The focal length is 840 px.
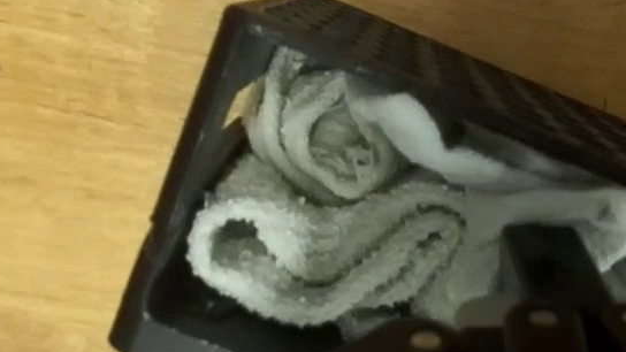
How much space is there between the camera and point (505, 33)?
290mm

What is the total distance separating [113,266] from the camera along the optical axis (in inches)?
12.91

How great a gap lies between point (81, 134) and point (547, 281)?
21.8 cm

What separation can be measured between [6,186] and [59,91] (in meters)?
0.043

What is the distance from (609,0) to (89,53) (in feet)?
0.603

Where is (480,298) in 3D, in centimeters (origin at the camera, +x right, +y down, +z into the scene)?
(3.3, 2.4, 16.2)

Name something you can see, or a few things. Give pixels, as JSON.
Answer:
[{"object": "black basket", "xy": [525, 124]}]

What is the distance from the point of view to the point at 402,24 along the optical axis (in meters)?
0.293

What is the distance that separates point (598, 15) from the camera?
0.284 meters

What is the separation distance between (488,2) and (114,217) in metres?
0.158

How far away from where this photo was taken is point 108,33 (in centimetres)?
30.6

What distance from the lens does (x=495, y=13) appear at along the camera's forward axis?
11.34 inches

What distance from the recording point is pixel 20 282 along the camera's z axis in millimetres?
334

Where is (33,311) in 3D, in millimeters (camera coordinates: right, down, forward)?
(-106, 52, 336)

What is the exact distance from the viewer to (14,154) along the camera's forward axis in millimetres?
321
